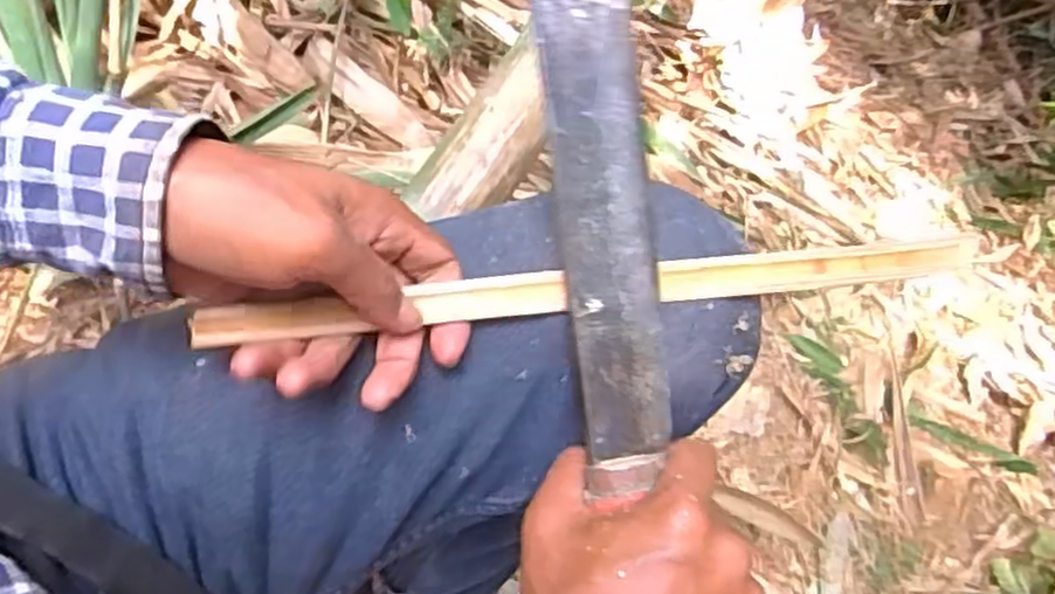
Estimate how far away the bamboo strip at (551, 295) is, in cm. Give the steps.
Endpoints: (191, 328), (973, 252)
True span ≈ 33.2 cm
Span in pixels = √((973 - 191)² + (328 - 252)²) = 786 px
Focal length ≈ 810 px
Depth = focal length × true span / span in pixels = 810 × 33.2 / 786 = 34.2 cm
